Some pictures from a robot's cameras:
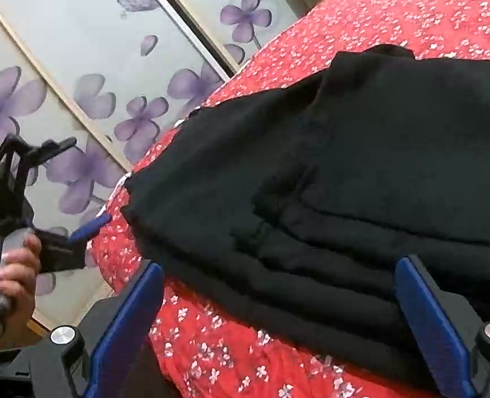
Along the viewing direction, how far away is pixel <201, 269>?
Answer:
0.247 m
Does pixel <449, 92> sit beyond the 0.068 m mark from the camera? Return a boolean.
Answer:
true
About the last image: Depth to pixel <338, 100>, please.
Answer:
0.216 m
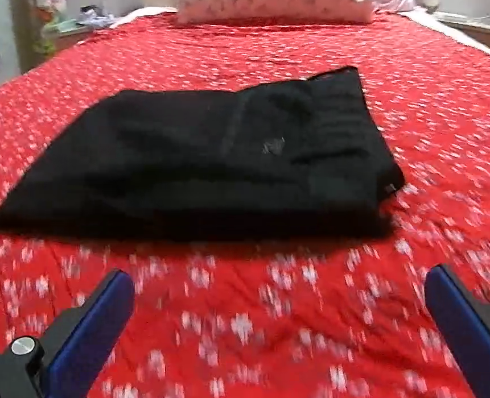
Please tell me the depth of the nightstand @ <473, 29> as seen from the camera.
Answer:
1.284 m
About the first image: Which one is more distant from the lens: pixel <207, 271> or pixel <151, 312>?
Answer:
pixel <207, 271>
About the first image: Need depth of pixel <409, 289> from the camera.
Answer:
0.103 m
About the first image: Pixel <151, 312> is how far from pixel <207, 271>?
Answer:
0.128 m
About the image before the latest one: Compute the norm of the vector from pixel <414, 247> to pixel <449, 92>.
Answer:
0.095 m
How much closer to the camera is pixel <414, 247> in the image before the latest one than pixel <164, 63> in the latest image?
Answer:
0.584 m
